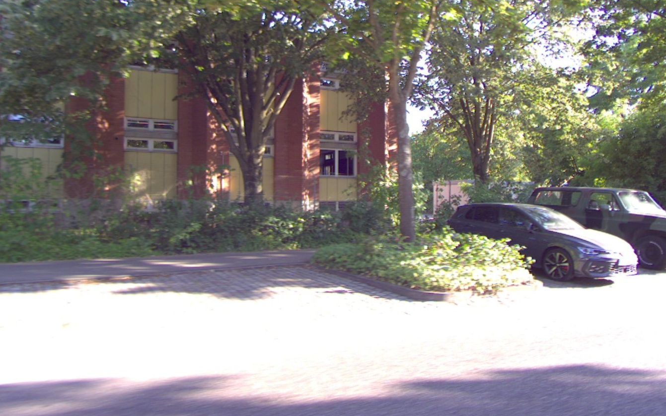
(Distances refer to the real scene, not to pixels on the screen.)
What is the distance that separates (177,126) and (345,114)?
9.02 m

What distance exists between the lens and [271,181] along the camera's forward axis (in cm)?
2471

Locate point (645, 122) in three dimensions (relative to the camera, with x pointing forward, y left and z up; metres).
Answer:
(26.97, -16.61, 4.37)

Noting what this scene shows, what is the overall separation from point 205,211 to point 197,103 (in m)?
10.7

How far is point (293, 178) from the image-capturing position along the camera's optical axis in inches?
966

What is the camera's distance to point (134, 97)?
2176 centimetres

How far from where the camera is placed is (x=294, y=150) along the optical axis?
2448 cm

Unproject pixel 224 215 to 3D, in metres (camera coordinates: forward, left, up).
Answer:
(12.98, 2.92, -0.19)

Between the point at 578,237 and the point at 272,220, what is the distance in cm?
754

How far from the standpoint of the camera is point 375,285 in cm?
849

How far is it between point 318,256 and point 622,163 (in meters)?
21.8

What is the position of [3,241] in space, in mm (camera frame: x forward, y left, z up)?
(9963, 6950, -668)

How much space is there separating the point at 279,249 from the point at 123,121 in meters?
13.3

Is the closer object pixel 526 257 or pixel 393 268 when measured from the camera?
pixel 393 268

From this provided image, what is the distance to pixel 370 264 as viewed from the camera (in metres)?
9.38

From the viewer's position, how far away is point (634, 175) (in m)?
25.6

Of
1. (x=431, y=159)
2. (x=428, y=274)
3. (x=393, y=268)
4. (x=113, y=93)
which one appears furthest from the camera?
(x=431, y=159)

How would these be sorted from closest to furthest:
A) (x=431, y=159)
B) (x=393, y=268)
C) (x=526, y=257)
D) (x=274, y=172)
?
(x=393, y=268), (x=526, y=257), (x=274, y=172), (x=431, y=159)

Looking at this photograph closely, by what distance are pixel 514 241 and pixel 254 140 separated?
1088 centimetres

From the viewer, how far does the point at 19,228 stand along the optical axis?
1062 cm

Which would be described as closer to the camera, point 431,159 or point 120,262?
point 120,262

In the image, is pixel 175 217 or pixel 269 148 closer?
pixel 175 217

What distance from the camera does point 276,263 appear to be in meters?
10.5
